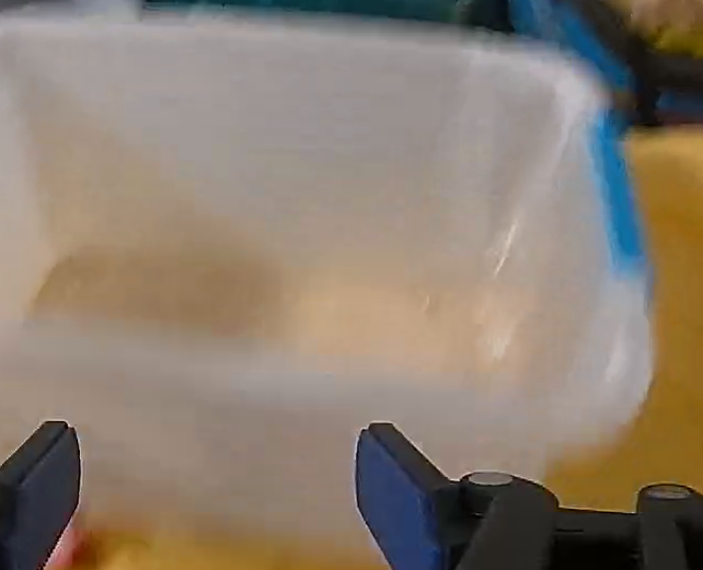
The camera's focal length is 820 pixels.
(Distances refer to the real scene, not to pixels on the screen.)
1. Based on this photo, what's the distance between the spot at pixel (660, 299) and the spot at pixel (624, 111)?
16.3cm
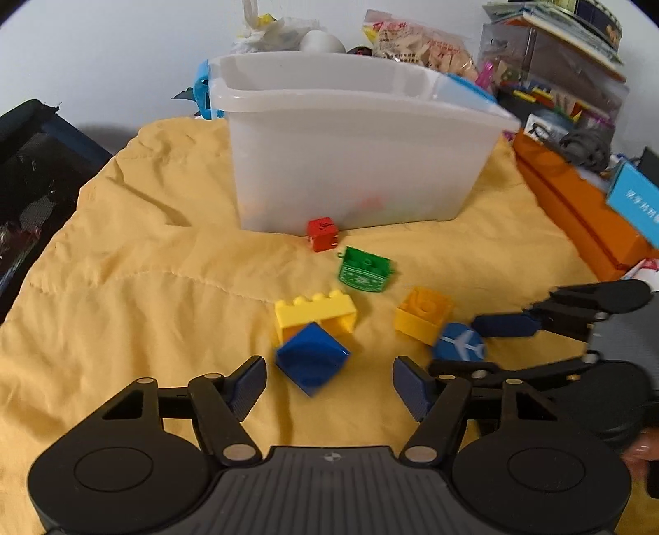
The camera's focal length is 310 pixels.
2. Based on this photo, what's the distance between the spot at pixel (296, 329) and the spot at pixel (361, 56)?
32.1cm
